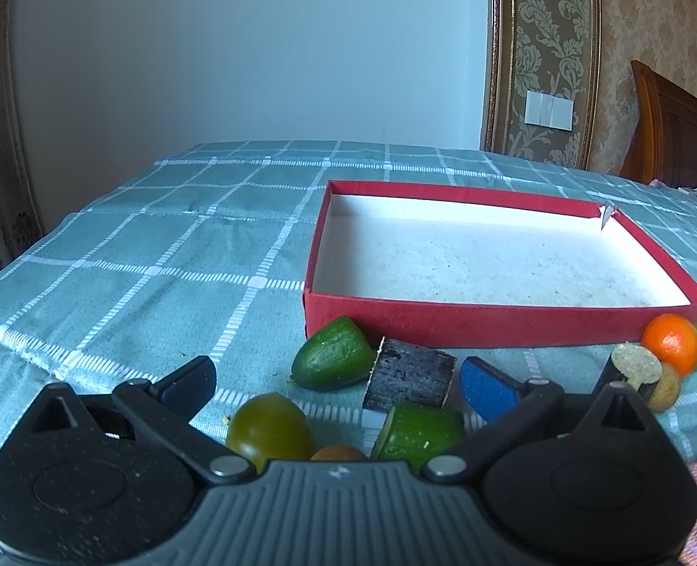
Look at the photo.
Input: Do you think pixel (526, 179) or pixel (579, 220) is closer to the camera?
Output: Going with pixel (579, 220).
Input: Is pixel (555, 456) at a shallower depth than pixel (340, 222)? Yes or no?
Output: yes
Input: pixel (188, 314) further than 46 centimeters from cam
Yes or no?
Output: no
Input: Would you say pixel (65, 222) is behind pixel (466, 421), depth-wise, from the camera's view? Yes or no?
Output: yes
